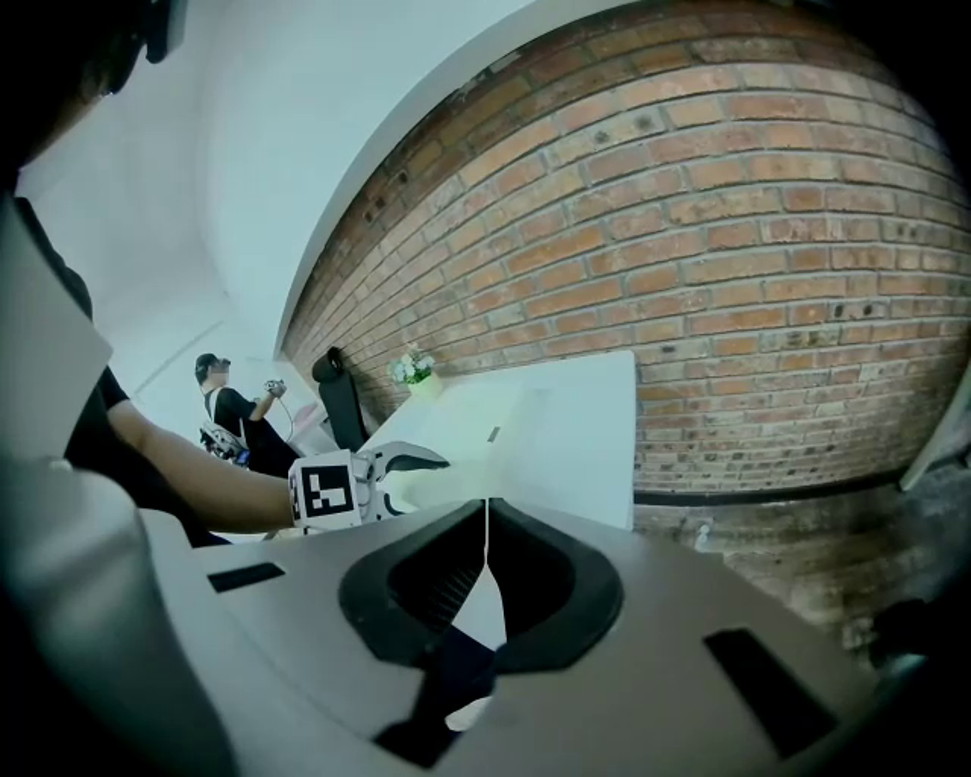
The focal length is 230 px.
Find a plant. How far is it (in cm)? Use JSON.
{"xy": [413, 368], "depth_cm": 72.6}
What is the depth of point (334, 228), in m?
0.67
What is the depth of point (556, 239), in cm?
43.6
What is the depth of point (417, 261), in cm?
63.0
